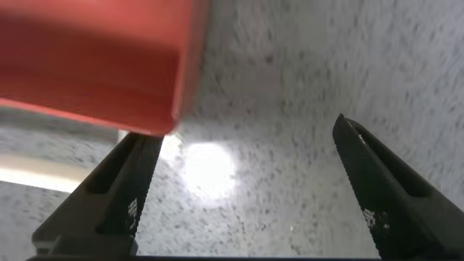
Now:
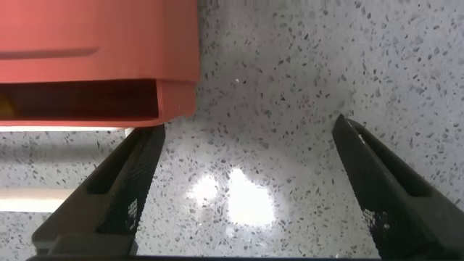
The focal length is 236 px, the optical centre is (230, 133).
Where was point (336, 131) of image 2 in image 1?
on the gripper
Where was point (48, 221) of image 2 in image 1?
on the gripper
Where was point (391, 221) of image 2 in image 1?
on the gripper
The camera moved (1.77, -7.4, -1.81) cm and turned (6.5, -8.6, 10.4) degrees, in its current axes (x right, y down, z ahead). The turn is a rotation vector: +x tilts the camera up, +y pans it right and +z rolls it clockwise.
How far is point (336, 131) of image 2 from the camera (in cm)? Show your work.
Match in image 1: it moves with the camera, so can't triangulate
Depth by eye ~ 12.6 cm
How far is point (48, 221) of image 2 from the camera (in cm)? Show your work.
Match in image 1: it moves with the camera, so can't triangulate
Depth by eye ~ 6.7 cm
